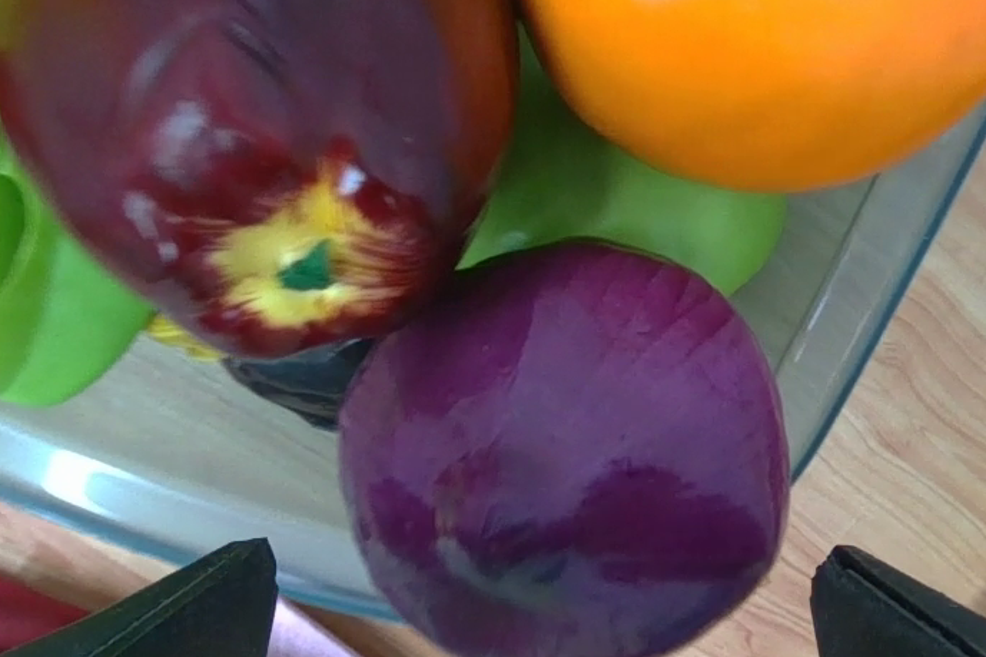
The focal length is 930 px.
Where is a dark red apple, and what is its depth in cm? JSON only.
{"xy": [238, 135], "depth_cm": 10.7}
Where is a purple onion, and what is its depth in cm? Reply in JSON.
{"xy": [564, 490], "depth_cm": 13.5}
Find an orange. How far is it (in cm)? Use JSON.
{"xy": [776, 29], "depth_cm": 12.0}
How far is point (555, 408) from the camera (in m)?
0.136
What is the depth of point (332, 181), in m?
0.111
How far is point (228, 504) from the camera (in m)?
0.194
